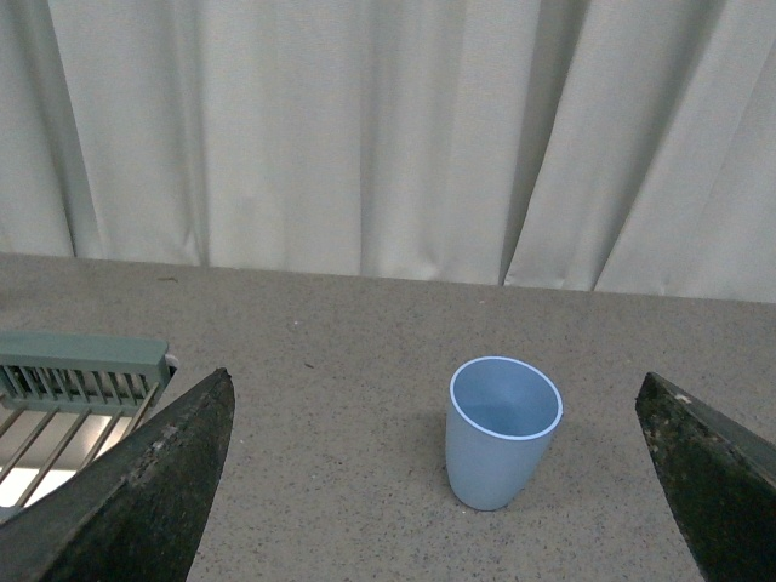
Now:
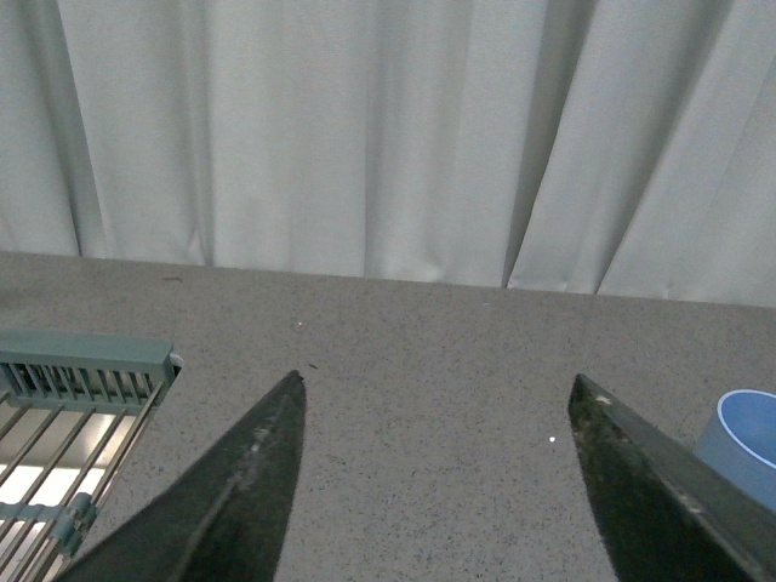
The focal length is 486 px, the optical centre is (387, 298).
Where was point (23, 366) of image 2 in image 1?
[18, 368]
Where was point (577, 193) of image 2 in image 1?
[573, 190]
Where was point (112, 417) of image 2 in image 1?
[108, 418]
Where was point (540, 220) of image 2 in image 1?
[536, 217]
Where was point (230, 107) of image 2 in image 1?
[224, 106]
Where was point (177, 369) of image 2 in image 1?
[173, 369]
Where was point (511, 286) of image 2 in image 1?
[507, 284]
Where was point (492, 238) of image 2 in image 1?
[488, 235]
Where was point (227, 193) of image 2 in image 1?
[222, 192]
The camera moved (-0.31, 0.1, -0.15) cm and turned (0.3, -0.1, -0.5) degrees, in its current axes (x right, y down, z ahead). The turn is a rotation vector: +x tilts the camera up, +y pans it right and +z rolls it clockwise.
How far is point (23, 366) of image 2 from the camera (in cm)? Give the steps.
In image 1: (18, 368)
Lens distortion: small
Without the rotation = (18, 368) rotated by (-0.3, 0.1, 0.5) degrees = (18, 367)
Shift in x = 18 - 23 = -5 px, too small to triangulate
Depth ≈ 48.2 cm
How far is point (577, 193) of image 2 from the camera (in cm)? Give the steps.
In image 1: (573, 190)
Lens distortion: small
Without the rotation = (573, 190) rotated by (-0.3, 0.1, 0.5) degrees = (575, 194)
Shift in x = 575 - 577 = -2 px, too small to triangulate
Depth ≈ 57.6 cm
